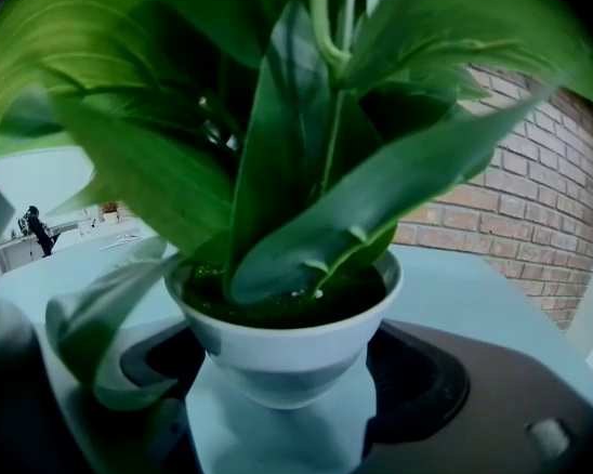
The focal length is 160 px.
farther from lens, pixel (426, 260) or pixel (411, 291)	pixel (426, 260)
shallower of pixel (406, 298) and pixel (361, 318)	pixel (361, 318)
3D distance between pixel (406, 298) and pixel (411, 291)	2.0 cm
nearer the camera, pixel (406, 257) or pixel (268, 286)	pixel (268, 286)
